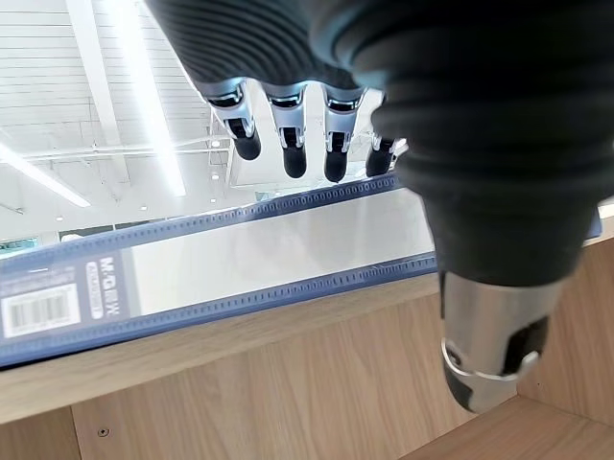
camera-to-surface at <558, 279> distance (cm) = 6
measured depth of the surface at <475, 366> (cm) = 8
greater camera distance (the surface at <192, 222>, the surface at <179, 46>) = surface at <192, 222>
depth reading for the surface at <271, 273> (cm) = 12
point-to-point distance the surface at <83, 248>–the surface at <558, 279> (cm) = 14
